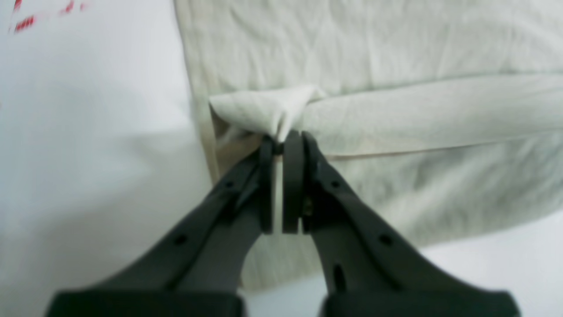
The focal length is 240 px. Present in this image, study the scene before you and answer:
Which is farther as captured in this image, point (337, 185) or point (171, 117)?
point (171, 117)

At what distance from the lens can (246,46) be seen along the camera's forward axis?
0.503 feet

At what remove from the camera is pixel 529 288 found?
13.0 centimetres

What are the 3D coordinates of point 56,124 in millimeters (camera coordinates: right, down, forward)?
(-153, -25, 157)

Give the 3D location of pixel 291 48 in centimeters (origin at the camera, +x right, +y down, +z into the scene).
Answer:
(0.4, -7.2, 15.2)

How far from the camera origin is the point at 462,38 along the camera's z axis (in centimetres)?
14.9

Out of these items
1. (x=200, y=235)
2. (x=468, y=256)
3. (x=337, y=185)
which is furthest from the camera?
(x=468, y=256)

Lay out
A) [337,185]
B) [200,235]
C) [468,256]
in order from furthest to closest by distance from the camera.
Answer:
1. [468,256]
2. [337,185]
3. [200,235]

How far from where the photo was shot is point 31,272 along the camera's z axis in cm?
14.8

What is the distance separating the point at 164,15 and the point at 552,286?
11.32 inches

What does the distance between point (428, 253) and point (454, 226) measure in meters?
0.02

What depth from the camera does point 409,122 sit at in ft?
0.45

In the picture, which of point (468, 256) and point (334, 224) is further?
point (468, 256)

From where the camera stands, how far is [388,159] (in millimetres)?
142

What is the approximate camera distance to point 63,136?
0.16 meters

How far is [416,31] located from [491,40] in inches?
1.83

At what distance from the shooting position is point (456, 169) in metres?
0.14

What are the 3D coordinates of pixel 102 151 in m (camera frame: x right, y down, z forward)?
(-0.118, -0.006, 0.152)

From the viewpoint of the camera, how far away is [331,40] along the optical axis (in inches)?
5.97

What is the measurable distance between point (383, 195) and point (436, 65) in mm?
89

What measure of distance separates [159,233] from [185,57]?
11.3cm

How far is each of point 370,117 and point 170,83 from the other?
12.7 cm

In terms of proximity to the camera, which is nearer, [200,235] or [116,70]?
[200,235]
